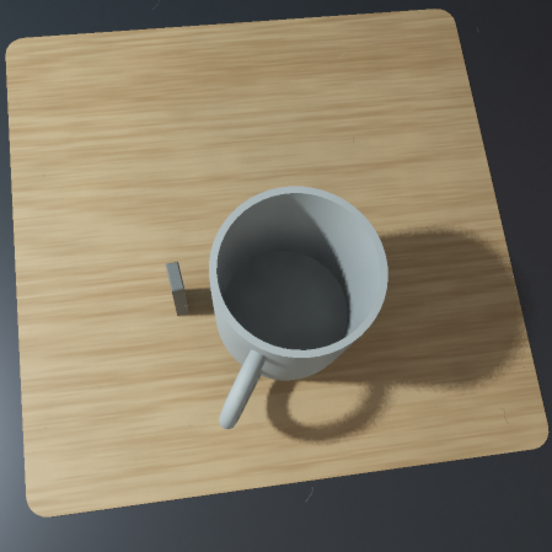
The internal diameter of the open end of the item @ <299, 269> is 9 centimetres.
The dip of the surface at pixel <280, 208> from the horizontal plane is 88 degrees.
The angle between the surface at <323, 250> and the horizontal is 88 degrees.
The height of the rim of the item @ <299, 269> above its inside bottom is 9 centimetres.
